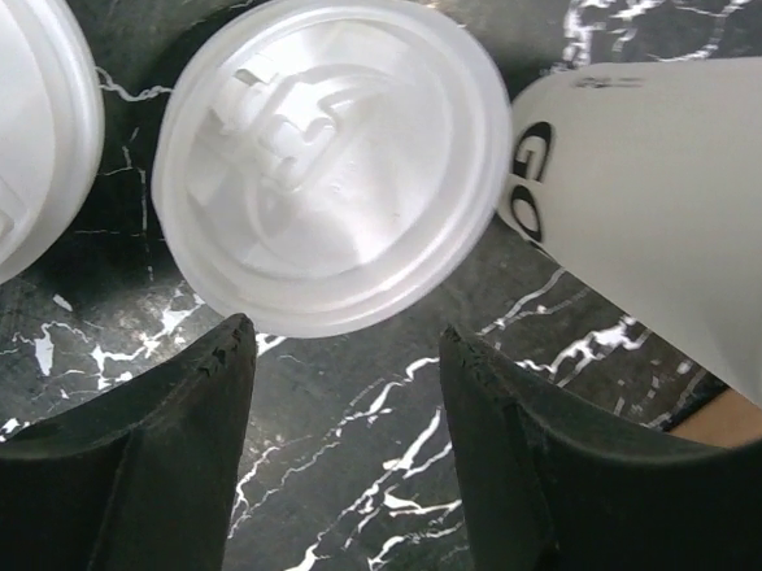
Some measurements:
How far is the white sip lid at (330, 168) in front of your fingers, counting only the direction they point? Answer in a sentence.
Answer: Projected onto the approach axis, the distance from the fingertips to the white sip lid at (330, 168) comes to 3.1 centimeters.
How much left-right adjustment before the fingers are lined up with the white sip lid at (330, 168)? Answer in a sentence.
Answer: The sideways correction needed to align the end effector with the white sip lid at (330, 168) is 0.4 centimeters left.
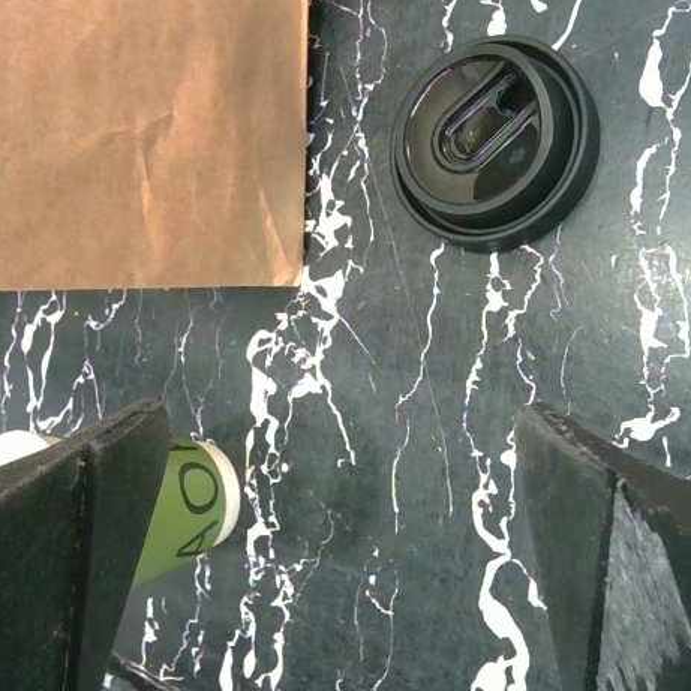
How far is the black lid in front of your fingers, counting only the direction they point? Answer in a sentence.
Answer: Projected onto the approach axis, the distance from the fingertips to the black lid comes to 14.6 centimeters.
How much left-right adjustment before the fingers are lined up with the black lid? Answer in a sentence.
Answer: The sideways correction needed to align the end effector with the black lid is 5.9 centimeters right.
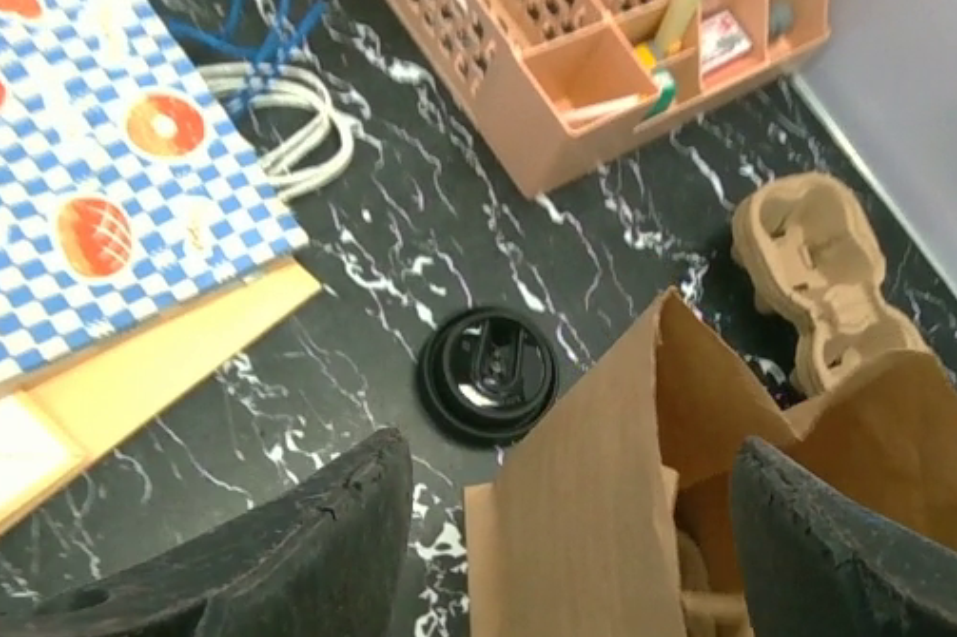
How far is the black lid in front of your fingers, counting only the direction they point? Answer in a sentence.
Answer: Projected onto the approach axis, the distance from the fingertips to the black lid comes to 23.8 centimeters.
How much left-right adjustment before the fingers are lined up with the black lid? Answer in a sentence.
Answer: The sideways correction needed to align the end effector with the black lid is 5.7 centimeters left.
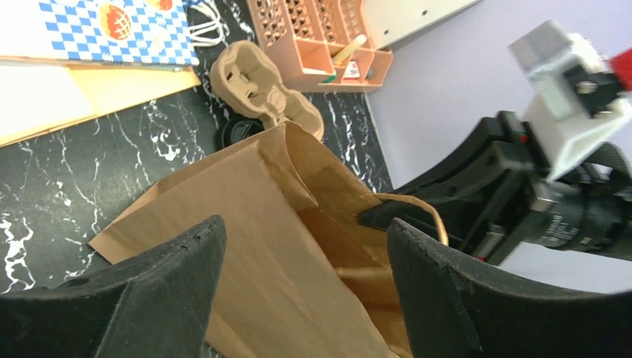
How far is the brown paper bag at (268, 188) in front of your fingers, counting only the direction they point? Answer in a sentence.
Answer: Projected onto the approach axis, the distance from the fingertips to the brown paper bag comes to 5.5 centimeters.
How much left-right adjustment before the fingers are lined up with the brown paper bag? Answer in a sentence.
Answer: The sideways correction needed to align the end effector with the brown paper bag is 2.6 centimeters left.
